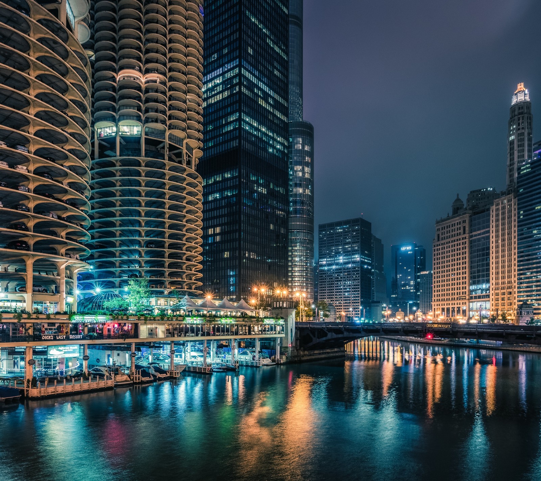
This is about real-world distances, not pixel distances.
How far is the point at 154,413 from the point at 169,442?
13795mm

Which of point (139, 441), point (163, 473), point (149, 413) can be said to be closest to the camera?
point (163, 473)

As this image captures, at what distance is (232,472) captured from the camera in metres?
48.1

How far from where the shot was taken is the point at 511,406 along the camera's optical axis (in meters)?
79.8

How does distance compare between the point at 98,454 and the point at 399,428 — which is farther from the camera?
the point at 399,428

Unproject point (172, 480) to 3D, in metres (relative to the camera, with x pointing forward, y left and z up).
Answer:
(45.75, 9.39, -23.04)

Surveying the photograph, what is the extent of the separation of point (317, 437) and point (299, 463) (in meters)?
9.96

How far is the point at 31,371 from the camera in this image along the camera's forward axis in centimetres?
7844

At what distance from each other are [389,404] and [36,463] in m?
53.8

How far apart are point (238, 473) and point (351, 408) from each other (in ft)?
108

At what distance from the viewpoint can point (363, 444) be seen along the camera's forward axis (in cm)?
5750

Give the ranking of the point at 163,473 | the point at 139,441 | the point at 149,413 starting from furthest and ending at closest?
the point at 149,413 → the point at 139,441 → the point at 163,473

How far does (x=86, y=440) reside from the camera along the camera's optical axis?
183 feet

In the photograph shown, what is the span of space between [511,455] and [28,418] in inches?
2391

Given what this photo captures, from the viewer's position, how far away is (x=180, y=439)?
57875 mm

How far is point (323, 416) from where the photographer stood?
2793 inches

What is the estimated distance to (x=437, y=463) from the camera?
5147 cm

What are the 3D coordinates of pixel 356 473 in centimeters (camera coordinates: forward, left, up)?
(4872, -875, -2374)

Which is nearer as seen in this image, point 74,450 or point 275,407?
point 74,450

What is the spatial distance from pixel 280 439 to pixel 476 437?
25168mm

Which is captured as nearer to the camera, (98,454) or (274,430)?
(98,454)

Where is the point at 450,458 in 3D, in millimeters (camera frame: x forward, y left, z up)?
(53250, -20060, -24287)

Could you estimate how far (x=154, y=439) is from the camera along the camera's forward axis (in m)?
57.2
